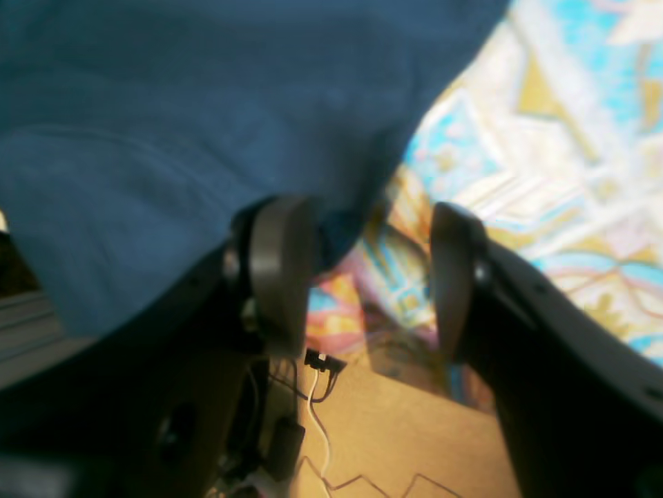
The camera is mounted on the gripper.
Compute the depth of the t-shirt seen at (163,103) in camera coordinates.
A. 27.2 centimeters B. 9.7 centimeters C. 5.8 centimeters D. 16.2 centimeters
D
In terms of distance to the camera, which is greater: the spot at (621,372) or the spot at (609,48)?
A. the spot at (609,48) B. the spot at (621,372)
A
Estimate how far the spot at (609,48) lies from the t-shirt seen at (163,103) in the physical scene.
A. 16.2 centimeters B. 8.2 centimeters C. 32.2 centimeters
A
I'd like the distance from the camera to the spot at (662,140).
A. 7.1 centimeters B. 10.5 centimeters C. 4.8 centimeters
B
From this vantage point, how far off is the spot at (233,23)?
A. 14.4 centimeters B. 23.4 centimeters
A
Tell me how far into the scene the spot at (538,306) sits, measured from the camera.
A. 3.8 centimeters B. 1.2 centimeters C. 6.8 centimeters D. 2.1 centimeters
C
Work out which of the spot at (450,174) and the spot at (368,391) is closer to the camera.
A. the spot at (368,391) B. the spot at (450,174)
B
